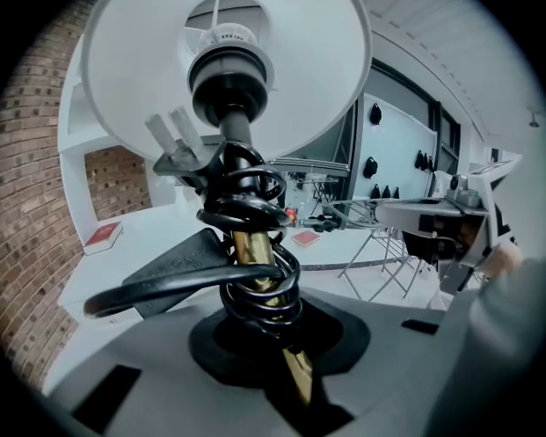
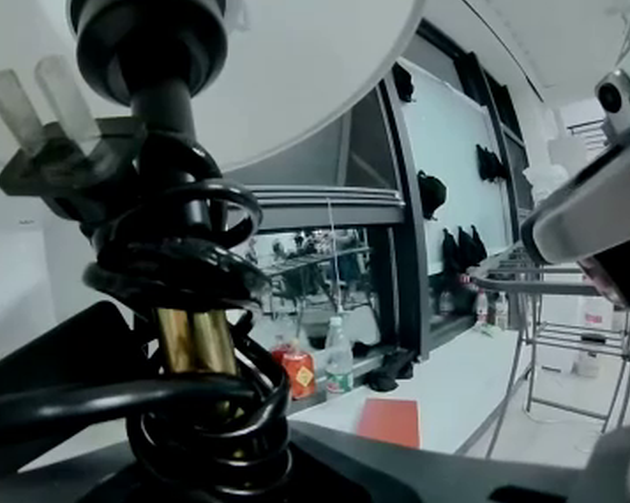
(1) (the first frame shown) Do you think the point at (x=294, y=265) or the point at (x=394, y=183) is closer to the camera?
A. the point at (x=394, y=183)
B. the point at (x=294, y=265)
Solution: B
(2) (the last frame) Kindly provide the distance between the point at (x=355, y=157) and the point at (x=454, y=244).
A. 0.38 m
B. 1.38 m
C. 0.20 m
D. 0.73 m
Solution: D
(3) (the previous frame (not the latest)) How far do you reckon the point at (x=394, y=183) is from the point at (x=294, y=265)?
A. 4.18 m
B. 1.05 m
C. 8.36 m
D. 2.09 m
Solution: D
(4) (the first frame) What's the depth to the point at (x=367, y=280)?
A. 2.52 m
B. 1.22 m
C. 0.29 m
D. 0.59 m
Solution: B
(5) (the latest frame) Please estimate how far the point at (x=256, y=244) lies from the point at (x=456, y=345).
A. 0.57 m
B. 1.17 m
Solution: B
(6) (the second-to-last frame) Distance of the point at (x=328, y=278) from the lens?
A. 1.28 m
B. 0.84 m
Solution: A
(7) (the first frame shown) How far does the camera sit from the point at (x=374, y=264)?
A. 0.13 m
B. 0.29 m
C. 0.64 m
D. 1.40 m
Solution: D
